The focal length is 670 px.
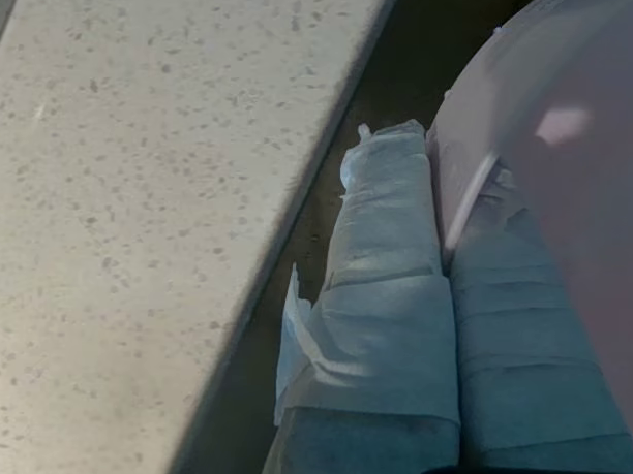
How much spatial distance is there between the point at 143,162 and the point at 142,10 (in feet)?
0.206

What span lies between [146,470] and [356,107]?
0.171 m

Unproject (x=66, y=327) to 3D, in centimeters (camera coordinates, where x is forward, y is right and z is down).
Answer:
(29.4, -10.5, 3.8)

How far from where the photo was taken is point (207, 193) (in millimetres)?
271

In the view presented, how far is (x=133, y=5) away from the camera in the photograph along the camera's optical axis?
27.6 cm

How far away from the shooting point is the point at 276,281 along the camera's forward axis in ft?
0.892

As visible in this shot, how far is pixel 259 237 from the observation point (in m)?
0.265

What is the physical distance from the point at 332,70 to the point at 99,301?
13.6 centimetres

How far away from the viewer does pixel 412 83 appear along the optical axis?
0.307 m

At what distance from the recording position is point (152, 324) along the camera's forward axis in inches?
11.09

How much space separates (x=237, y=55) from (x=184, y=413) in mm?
146

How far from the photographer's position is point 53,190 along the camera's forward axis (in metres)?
0.293

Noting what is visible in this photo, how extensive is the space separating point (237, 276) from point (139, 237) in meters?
0.046

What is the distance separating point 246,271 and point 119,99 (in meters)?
0.090

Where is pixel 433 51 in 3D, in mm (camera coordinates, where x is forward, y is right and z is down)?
(316, 57, -90)

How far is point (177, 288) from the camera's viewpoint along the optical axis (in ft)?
0.910

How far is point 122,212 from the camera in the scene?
11.16 inches

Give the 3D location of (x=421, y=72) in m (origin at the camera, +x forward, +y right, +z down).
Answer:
(0.313, 0.051, -0.079)
